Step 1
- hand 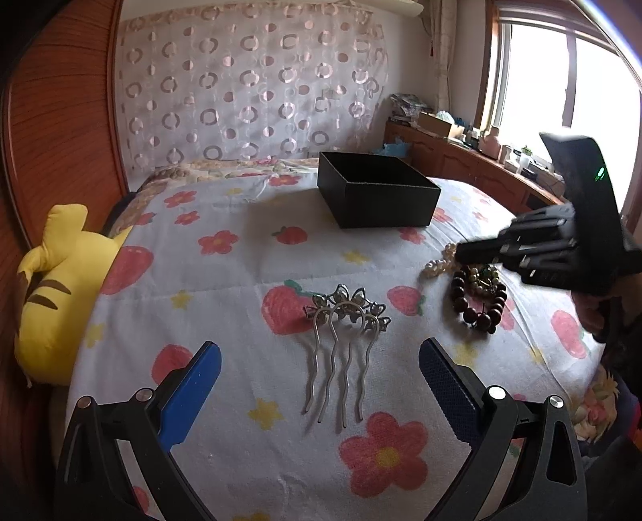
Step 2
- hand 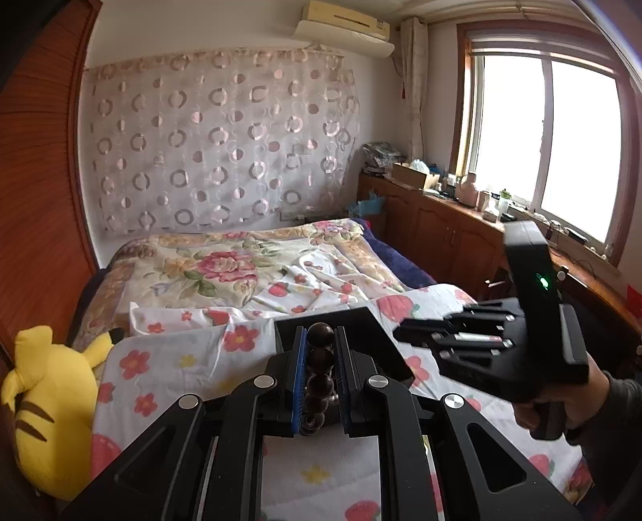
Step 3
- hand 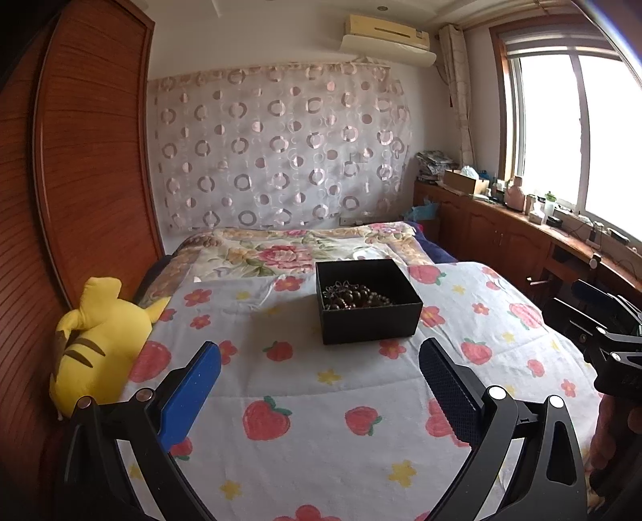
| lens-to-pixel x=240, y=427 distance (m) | 0.20 |
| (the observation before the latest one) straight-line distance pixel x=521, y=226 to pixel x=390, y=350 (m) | 0.21 |
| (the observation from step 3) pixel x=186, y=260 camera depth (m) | 1.07 |
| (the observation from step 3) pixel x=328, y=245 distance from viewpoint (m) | 1.29 |
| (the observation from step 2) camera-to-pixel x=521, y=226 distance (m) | 0.11 |
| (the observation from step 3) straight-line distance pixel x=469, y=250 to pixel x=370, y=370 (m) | 1.69 |
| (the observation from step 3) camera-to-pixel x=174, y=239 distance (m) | 2.00 |
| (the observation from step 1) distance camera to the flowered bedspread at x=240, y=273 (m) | 0.21 |
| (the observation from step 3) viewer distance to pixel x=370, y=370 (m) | 0.27 |
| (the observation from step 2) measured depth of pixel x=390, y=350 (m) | 0.27 |
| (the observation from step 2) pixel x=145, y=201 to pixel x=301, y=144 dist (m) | 1.36 |
